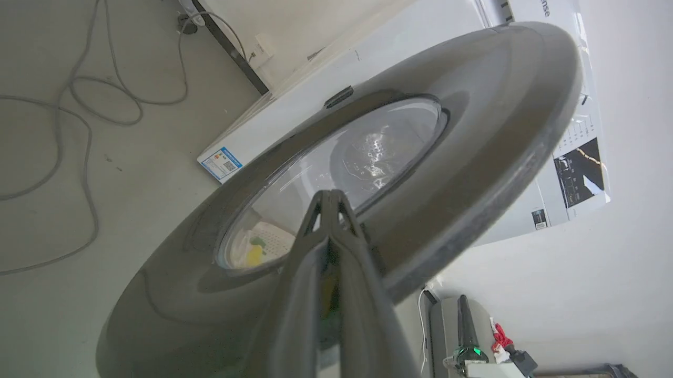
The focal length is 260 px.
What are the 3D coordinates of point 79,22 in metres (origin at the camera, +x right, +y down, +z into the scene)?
(-0.615, -0.390, 0.577)

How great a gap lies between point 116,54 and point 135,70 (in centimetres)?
5.3

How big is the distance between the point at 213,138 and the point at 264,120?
0.300m

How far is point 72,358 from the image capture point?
399 mm

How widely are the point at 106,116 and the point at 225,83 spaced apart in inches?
16.54

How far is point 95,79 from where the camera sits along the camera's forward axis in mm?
573

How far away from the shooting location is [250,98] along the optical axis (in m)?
0.992

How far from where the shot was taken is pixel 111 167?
1.794ft

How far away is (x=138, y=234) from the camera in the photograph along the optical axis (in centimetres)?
54.8

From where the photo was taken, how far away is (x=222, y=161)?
2.267 feet

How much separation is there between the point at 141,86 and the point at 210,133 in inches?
8.21

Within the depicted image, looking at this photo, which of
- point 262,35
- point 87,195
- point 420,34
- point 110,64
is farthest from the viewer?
point 262,35

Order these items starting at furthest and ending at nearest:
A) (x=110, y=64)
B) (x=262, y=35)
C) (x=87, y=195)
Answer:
1. (x=262, y=35)
2. (x=110, y=64)
3. (x=87, y=195)

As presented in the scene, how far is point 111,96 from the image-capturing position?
1.942 ft

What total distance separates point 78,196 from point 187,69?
0.499m

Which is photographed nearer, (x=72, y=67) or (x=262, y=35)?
(x=72, y=67)

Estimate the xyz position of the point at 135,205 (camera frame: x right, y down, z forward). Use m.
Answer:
(-0.443, 0.050, 0.563)

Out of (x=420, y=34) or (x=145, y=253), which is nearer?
(x=420, y=34)

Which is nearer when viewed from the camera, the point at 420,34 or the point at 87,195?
the point at 420,34

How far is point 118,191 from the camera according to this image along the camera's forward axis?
0.544 metres

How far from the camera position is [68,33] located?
1.812 ft

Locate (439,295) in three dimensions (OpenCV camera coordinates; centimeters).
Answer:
(64.7, 68.9, 154.6)

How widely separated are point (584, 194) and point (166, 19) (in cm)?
123.7
